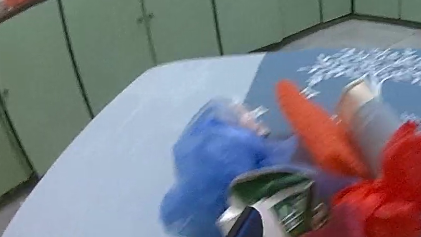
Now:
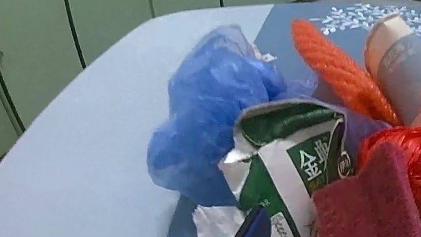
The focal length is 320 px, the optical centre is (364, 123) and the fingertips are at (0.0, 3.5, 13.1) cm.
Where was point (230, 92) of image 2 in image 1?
[223, 163]
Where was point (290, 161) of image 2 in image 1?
[275, 215]
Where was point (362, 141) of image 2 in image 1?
[332, 196]
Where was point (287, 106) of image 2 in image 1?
[268, 174]
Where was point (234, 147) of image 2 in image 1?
[230, 205]
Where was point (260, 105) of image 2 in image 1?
[248, 173]
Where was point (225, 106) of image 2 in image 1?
[220, 174]
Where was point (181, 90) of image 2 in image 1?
[184, 160]
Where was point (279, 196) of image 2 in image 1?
out of view
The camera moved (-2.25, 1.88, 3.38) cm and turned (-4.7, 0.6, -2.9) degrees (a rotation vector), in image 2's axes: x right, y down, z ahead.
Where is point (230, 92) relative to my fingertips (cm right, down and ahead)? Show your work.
Same point in image 1: (223, 163)
Lens distortion: too large to triangulate
Estimated depth ≈ 13.7 cm
Right of the camera ≈ -6.2 cm
Down from the camera ≈ -1.4 cm
From the fingertips = (right, down, depth) - fingertips = (-6.2, -1.4, 13.7) - (0.0, 3.5, 13.1) = (-6.2, -4.9, 0.6) cm
Is that point where the fingertips would close? no
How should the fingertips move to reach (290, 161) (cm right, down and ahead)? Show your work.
Same point in image 1: (275, 215)
Lens distortion: too large to triangulate
Estimated depth ≈ 14.4 cm
Right of the camera = (x - centre x) · depth / focal length = (290 - 364) · 14.4 / 320 = -3.3 cm
Down from the camera = (y - centre y) · depth / focal length = (161 - 123) · 14.4 / 320 = 1.7 cm
From the fingertips = (right, down, depth) - fingertips = (-3.3, 1.7, 14.4) - (0.0, 3.5, 13.1) = (-3.3, -1.8, 1.3) cm
Is that point where the fingertips would close? no
